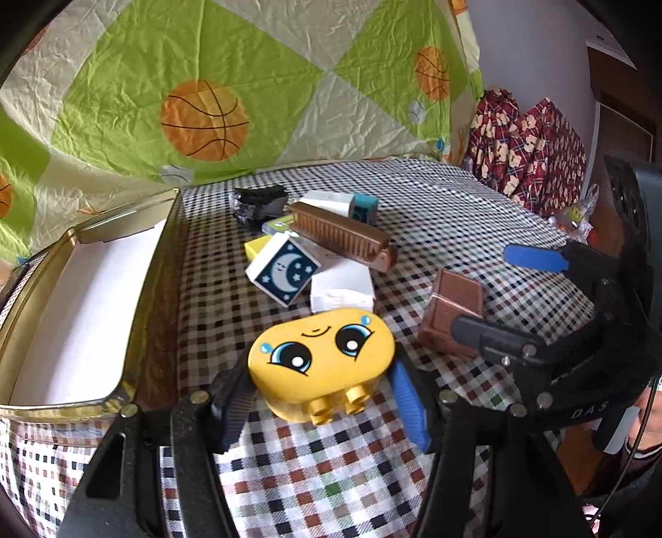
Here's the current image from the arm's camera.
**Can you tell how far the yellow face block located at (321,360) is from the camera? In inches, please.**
3.8 in

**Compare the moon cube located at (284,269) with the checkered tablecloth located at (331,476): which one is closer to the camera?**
the checkered tablecloth

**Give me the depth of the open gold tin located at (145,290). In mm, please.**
120 mm

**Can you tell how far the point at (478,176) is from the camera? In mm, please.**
640 mm

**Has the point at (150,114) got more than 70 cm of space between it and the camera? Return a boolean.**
false

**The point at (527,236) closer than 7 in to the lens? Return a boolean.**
false

